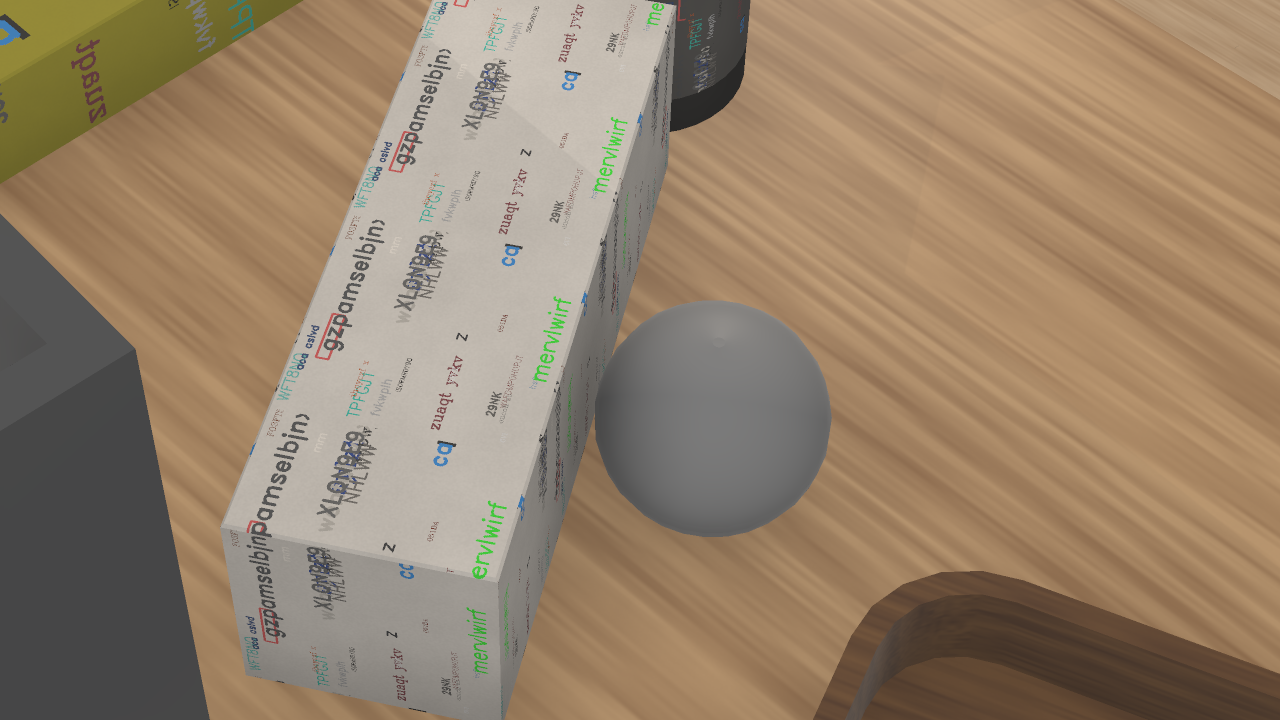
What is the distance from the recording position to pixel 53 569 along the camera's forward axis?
496 millimetres

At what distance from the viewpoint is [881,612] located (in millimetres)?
661

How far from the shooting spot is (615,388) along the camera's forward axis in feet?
2.244

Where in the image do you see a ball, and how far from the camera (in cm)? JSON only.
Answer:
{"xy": [712, 418], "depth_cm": 66.8}

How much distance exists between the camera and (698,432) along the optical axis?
2.194ft

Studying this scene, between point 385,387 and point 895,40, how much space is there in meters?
0.274

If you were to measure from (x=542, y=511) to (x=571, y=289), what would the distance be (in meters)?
0.061

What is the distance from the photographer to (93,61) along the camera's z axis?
0.793m

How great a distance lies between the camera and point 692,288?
776 millimetres

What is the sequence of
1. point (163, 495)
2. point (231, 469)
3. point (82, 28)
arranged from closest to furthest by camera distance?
point (163, 495) → point (231, 469) → point (82, 28)

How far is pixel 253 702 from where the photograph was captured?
677 mm

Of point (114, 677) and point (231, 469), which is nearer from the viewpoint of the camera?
point (114, 677)

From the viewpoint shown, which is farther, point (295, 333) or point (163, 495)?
point (295, 333)

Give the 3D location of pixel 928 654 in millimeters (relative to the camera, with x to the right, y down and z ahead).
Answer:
(80, 81, 686)

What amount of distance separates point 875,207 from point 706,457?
0.162 m

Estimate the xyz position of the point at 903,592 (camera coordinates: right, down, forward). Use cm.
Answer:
(7.0, 6.2, 66.5)

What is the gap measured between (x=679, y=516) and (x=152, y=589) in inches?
7.67

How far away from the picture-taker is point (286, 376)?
2.159 feet
